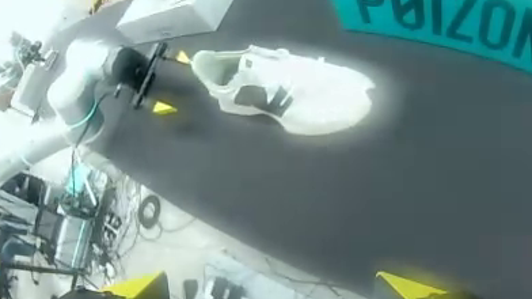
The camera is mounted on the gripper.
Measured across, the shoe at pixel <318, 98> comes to one hundred millimetres.
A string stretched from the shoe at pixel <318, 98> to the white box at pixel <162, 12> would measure four hundred ninety-seven millimetres.
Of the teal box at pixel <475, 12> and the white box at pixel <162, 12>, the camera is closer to the teal box.
